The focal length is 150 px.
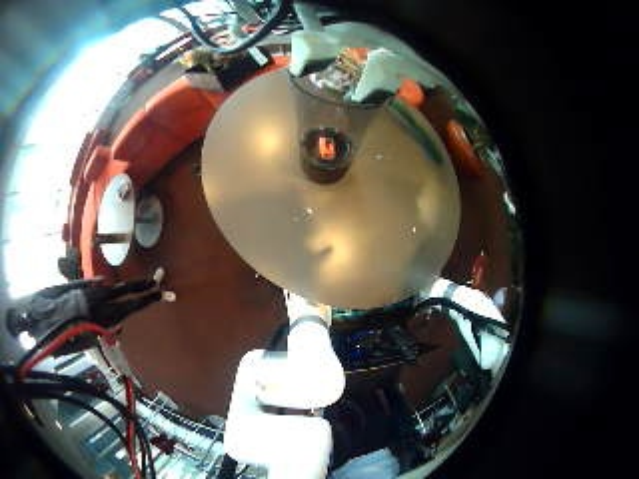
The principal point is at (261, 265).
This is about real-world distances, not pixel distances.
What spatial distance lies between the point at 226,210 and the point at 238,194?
0.056 m

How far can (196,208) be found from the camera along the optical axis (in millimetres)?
1300

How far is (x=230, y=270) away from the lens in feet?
4.246

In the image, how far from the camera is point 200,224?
130.8 centimetres

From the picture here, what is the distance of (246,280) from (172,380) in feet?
7.483

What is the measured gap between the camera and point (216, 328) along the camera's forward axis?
1424 mm

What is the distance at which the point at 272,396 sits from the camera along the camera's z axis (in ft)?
0.533

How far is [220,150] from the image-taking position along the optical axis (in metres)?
0.379

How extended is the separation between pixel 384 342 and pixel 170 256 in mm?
1754

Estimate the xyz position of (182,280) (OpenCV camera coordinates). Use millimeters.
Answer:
(-794, 150, 1445)

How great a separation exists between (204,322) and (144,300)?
632mm

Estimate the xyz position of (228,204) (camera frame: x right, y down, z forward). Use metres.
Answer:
(-0.086, -0.173, 0.397)

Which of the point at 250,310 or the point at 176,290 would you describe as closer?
the point at 250,310

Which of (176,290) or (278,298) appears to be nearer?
(278,298)

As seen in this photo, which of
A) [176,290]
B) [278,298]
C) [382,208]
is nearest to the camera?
[382,208]

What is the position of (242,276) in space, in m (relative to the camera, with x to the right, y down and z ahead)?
(-0.144, 0.090, 1.275)

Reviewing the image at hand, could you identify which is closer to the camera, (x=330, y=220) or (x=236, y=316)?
(x=330, y=220)

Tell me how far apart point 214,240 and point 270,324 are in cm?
90.2

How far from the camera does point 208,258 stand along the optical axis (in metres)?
1.333

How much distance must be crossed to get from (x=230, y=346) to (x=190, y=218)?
1345mm

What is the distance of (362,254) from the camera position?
0.328m

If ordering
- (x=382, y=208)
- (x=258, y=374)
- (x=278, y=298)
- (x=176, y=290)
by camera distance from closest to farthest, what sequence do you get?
(x=258, y=374)
(x=382, y=208)
(x=278, y=298)
(x=176, y=290)

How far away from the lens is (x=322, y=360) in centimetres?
19.1
